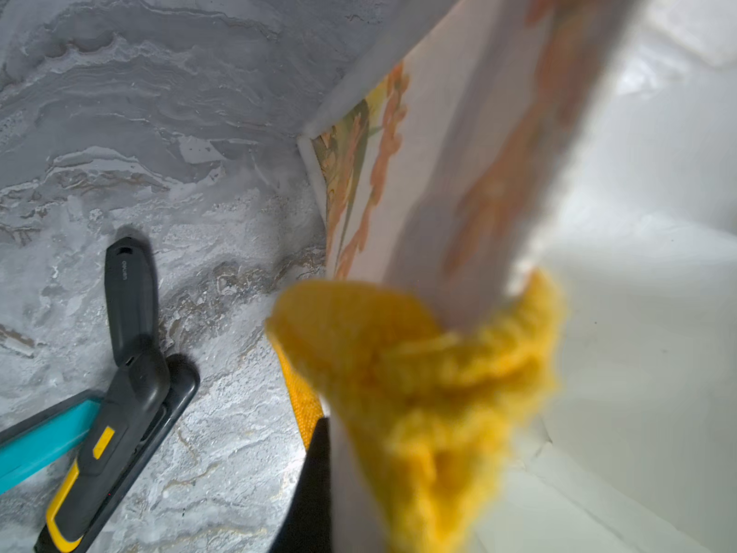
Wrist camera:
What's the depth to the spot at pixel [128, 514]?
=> Looks like 22.6 centimeters.
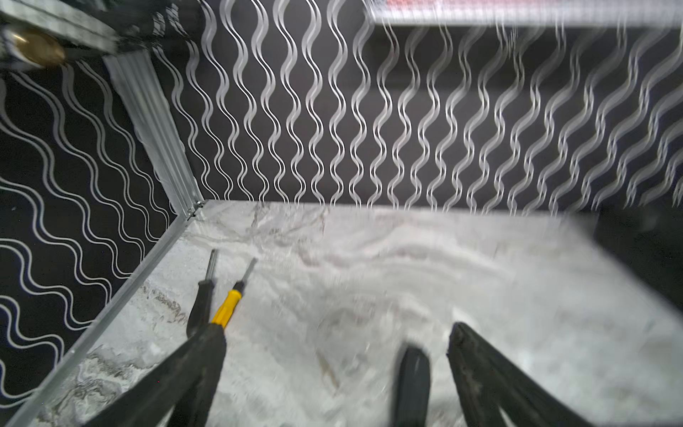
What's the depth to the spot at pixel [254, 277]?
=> Looks like 36.1 centimeters.
